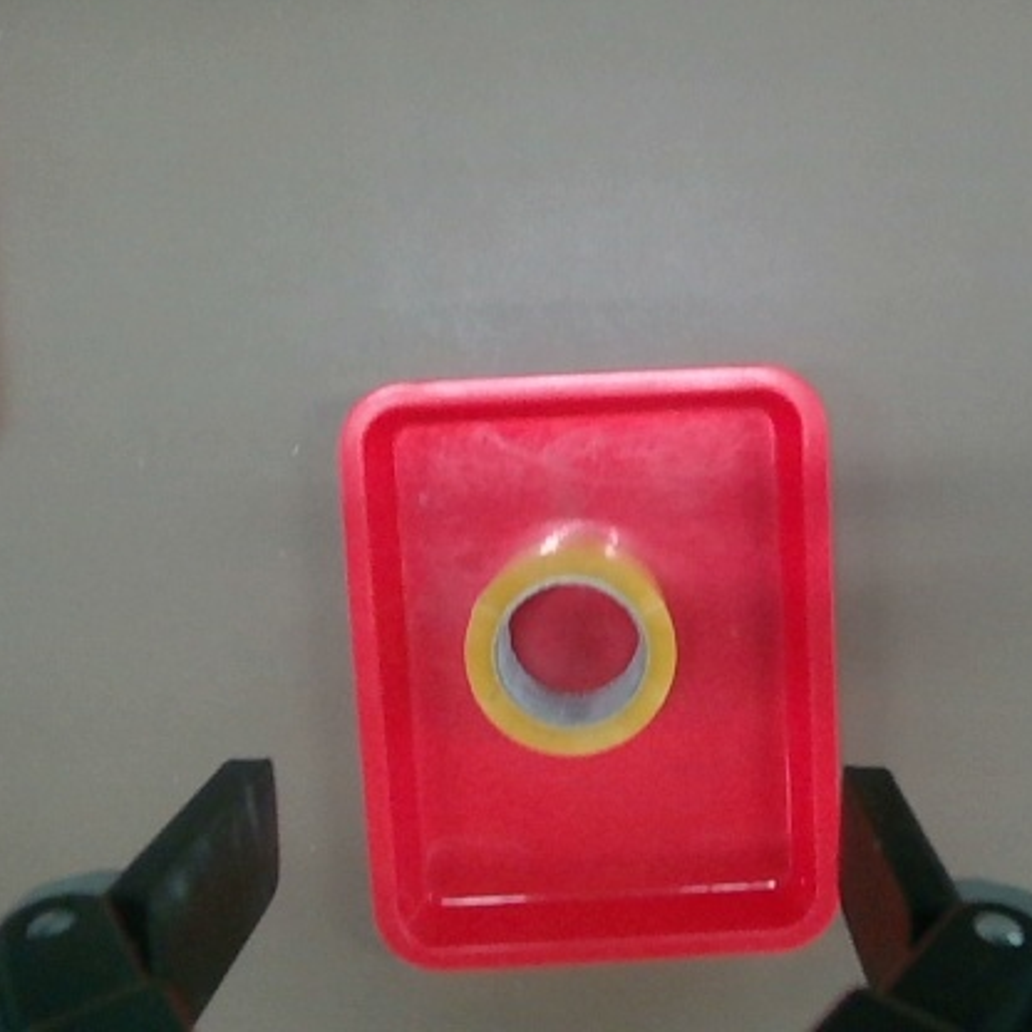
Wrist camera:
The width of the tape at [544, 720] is 110 millimetres.
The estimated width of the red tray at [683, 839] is 262 millimetres.
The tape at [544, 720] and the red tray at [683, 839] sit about 127 millimetres from each other.
